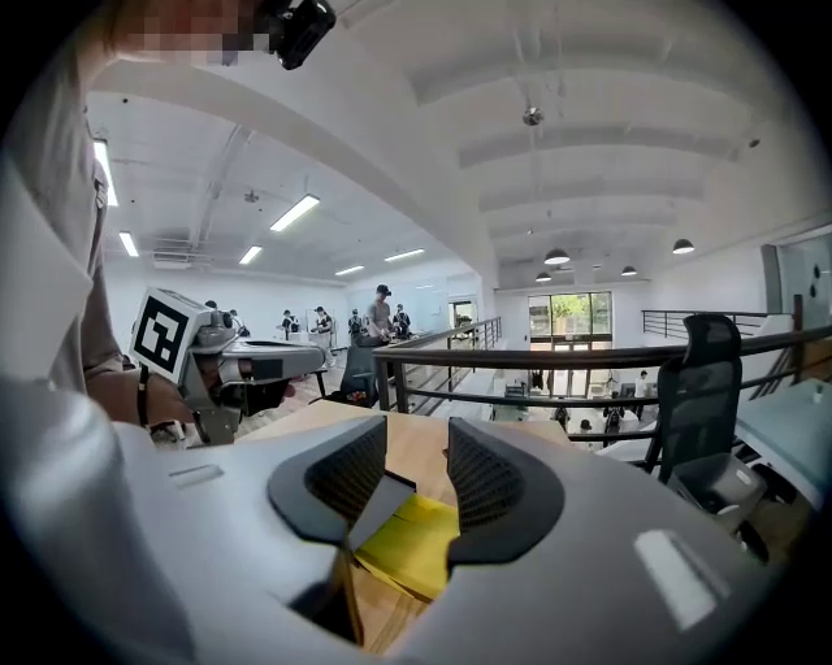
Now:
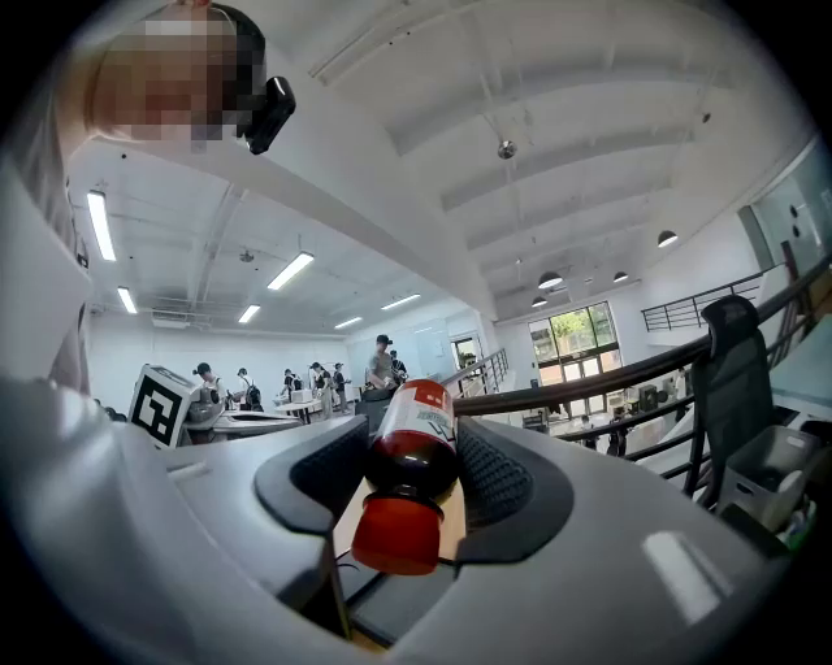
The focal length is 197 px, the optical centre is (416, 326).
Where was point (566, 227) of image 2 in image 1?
[584, 208]
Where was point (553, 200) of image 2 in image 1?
[576, 178]
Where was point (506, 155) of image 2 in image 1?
[531, 121]
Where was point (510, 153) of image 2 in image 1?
[536, 121]
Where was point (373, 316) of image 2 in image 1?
[375, 266]
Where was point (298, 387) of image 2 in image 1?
[295, 330]
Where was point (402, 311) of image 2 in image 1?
[405, 264]
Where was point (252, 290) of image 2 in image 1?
[255, 231]
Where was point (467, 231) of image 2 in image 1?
[482, 192]
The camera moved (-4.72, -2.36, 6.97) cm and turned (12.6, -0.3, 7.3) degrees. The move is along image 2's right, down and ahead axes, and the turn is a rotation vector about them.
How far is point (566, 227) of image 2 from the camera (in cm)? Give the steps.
In image 1: (584, 208)
Lens distortion: too large to triangulate
Depth: about 392.8 cm
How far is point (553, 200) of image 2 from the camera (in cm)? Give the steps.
In image 1: (576, 178)
Lens distortion: too large to triangulate
Depth: about 319.2 cm
